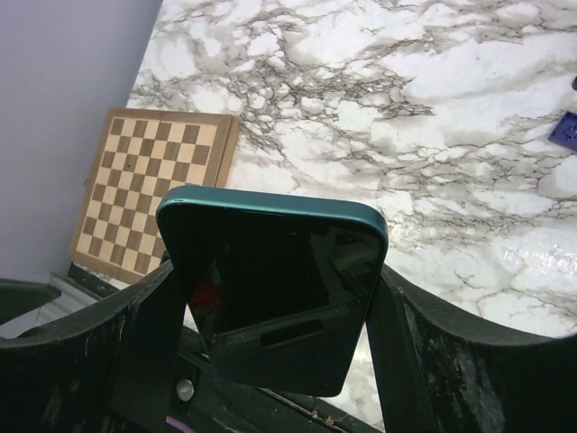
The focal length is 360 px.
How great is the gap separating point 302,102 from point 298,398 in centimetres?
40.4

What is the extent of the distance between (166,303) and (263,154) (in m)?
0.425

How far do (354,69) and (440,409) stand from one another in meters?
0.488

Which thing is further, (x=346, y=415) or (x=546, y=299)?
(x=346, y=415)

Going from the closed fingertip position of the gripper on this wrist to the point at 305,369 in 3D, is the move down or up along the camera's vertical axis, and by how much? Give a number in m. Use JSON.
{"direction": "down", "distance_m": 0.051}

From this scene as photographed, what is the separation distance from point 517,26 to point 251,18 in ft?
1.264

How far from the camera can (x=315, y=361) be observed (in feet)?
0.517

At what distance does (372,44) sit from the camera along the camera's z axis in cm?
48.3

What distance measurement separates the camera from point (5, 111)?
539mm

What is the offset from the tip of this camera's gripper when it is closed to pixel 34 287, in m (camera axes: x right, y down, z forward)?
(-0.177, 0.030, 0.101)

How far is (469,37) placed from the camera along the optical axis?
0.431 metres

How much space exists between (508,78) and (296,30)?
0.306 metres

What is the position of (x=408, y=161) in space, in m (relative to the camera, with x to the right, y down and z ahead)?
(0.146, -0.071, 0.437)

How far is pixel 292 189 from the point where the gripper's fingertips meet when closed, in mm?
353

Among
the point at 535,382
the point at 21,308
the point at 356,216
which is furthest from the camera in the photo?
the point at 21,308

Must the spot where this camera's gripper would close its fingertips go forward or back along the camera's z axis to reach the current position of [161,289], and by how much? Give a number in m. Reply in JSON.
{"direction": "back", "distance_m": 0.034}

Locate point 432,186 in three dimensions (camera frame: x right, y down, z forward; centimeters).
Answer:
(16.9, -3.8, 42.1)

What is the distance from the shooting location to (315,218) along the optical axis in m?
0.099

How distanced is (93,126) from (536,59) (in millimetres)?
702

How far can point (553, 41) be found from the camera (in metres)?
0.393

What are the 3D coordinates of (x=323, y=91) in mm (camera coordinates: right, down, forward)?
(46, -180, 503)

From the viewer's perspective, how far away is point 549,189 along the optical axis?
0.371 m

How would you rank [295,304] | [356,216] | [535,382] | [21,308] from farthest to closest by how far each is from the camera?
[21,308]
[295,304]
[356,216]
[535,382]

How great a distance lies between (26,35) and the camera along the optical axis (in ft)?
1.774

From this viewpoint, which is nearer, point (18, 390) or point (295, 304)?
point (18, 390)

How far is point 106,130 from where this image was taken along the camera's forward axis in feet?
2.117

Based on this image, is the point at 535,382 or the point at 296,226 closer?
the point at 535,382
